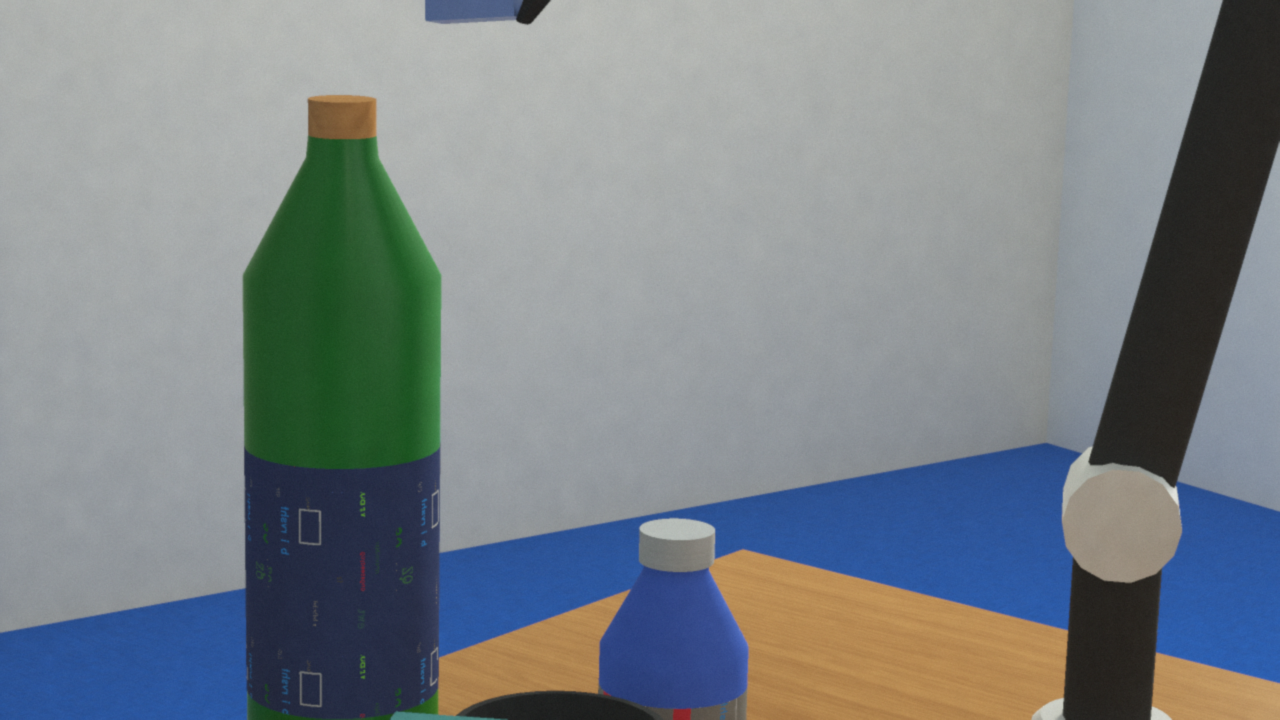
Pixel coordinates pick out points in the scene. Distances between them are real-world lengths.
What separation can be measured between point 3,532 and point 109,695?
40.8 centimetres

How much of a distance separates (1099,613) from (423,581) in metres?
0.304

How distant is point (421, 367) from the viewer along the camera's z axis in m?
1.066

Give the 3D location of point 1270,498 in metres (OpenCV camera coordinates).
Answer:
(1.289, 0.283, 4.963)

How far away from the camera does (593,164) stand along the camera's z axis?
4567 millimetres

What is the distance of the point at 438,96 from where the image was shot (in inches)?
170.68

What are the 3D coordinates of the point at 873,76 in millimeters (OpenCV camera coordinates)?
(476, -577, 4945)

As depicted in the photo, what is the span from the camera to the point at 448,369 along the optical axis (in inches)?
175.52

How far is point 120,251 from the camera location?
4.024 m

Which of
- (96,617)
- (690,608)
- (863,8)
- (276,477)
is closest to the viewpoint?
(690,608)

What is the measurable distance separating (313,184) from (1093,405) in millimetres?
4431

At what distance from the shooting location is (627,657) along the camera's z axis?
0.952 metres

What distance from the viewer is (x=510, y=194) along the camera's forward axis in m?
4.467

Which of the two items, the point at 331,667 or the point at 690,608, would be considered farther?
the point at 331,667

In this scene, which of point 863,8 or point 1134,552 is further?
point 863,8

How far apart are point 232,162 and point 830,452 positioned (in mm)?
1541

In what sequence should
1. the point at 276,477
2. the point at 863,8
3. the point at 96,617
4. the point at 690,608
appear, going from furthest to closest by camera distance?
the point at 863,8, the point at 96,617, the point at 276,477, the point at 690,608

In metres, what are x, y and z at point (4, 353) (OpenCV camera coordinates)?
(-1.030, -0.011, 3.936)

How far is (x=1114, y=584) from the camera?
1.084 m

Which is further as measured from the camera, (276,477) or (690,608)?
(276,477)

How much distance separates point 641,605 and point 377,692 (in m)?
0.179

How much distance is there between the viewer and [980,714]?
121.8 cm

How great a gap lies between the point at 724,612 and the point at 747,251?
12.752 ft
